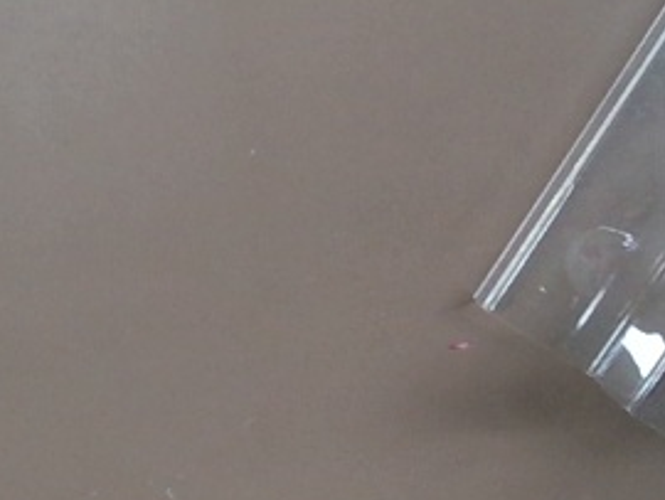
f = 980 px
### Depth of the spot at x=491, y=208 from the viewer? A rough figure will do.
59 cm

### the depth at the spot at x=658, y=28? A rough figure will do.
57 cm

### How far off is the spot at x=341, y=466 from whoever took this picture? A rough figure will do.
62 cm

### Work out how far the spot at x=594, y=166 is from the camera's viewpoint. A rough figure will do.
58 cm

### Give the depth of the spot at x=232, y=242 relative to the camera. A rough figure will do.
60 cm

